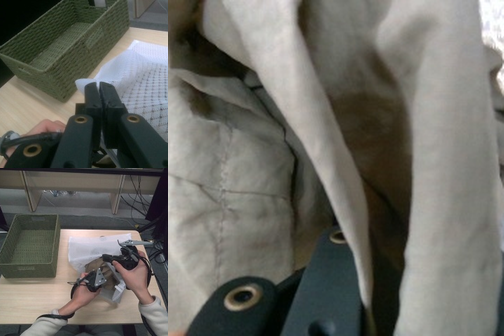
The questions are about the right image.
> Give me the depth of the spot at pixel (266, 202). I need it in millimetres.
about 101 millimetres
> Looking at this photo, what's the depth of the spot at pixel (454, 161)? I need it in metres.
about 0.062 metres
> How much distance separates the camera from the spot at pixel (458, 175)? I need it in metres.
about 0.061 metres
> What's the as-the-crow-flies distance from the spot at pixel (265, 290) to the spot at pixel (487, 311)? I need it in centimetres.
about 4.2 centimetres
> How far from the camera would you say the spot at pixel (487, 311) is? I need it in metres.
about 0.052 metres
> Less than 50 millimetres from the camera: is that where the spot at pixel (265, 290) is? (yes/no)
no
